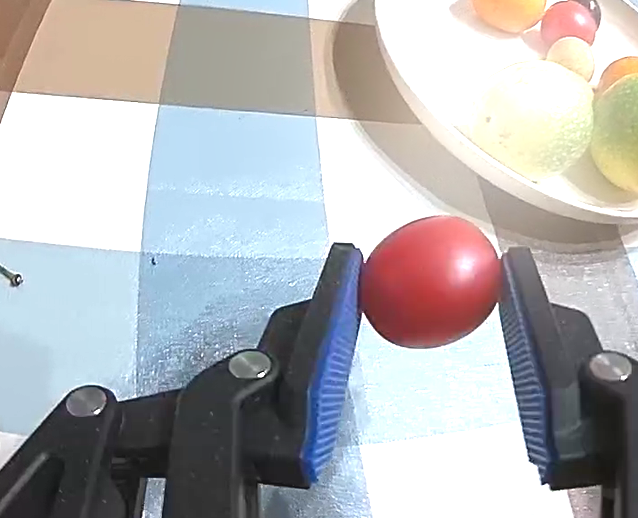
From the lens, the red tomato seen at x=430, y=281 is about 11.4 cm away.
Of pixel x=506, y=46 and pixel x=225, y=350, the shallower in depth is pixel x=225, y=350.
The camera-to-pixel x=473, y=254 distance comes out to 11.5 cm.
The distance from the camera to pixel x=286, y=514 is 15.0 cm.
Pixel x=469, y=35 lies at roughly 25.9 cm from the camera.
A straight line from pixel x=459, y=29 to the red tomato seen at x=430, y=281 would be 19.8 cm long.
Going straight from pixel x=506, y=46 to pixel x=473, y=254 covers 19.5 cm.
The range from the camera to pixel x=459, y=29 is 26.1 cm.
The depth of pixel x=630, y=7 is 27.4 cm.
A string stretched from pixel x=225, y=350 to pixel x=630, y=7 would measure 30.2 cm.
